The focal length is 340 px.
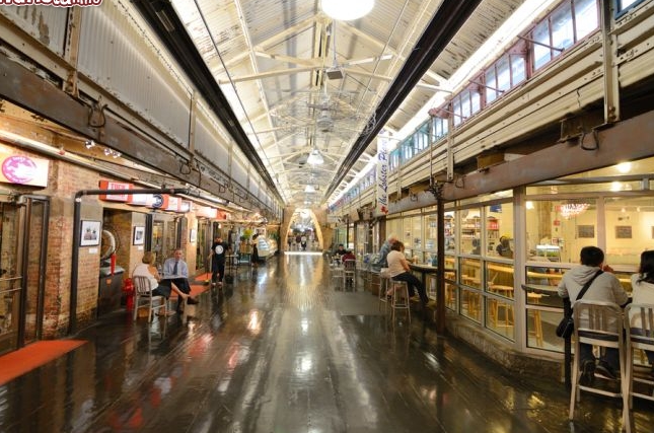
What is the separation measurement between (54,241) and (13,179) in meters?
1.21

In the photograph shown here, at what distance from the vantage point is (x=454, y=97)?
5917 millimetres

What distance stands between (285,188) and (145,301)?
17709 millimetres

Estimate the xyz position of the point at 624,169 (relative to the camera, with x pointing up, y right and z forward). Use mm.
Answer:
(521, 3289, 3926)

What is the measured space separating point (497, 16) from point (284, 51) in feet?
15.5

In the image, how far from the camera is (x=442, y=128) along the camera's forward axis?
6619 millimetres

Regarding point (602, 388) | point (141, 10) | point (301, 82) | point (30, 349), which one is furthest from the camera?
point (301, 82)

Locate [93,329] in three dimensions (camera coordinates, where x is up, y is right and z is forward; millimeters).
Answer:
(-1806, -3754, 5410)

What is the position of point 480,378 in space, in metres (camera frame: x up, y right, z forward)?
(-1.81, 1.70, 3.92)

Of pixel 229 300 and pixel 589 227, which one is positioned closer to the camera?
pixel 589 227

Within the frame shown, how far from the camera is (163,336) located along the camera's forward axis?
16.9ft

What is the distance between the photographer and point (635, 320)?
10.5 feet

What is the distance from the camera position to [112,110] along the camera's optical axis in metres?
3.16

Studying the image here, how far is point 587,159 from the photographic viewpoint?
2932 mm

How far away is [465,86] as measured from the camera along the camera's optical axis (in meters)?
5.46

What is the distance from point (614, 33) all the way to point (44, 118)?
14.3 ft

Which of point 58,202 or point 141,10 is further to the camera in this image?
point 58,202

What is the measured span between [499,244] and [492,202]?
24.3 inches

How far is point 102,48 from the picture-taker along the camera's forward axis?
3073 mm

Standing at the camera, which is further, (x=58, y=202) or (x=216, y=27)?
(x=216, y=27)

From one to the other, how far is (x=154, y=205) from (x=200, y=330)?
11.1 ft

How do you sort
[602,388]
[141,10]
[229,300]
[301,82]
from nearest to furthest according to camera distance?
[141,10] → [602,388] → [229,300] → [301,82]

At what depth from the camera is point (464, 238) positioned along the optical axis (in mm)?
5985
